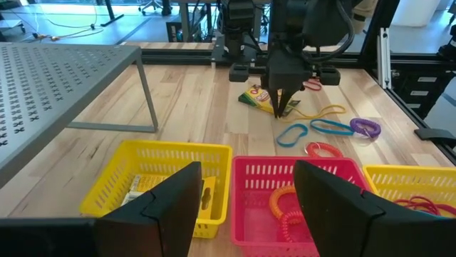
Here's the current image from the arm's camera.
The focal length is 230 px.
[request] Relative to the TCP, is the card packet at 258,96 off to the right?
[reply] Yes.
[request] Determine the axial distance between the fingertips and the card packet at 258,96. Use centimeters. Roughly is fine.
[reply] Looks like 39 centimeters.
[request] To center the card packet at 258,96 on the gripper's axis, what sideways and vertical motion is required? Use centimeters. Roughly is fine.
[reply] The gripper should go 5 centimeters right and 5 centimeters down.
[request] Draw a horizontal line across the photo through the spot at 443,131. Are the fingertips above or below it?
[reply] The fingertips appear below the spot at 443,131 in the photo.
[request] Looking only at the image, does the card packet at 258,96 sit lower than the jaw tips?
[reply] No.
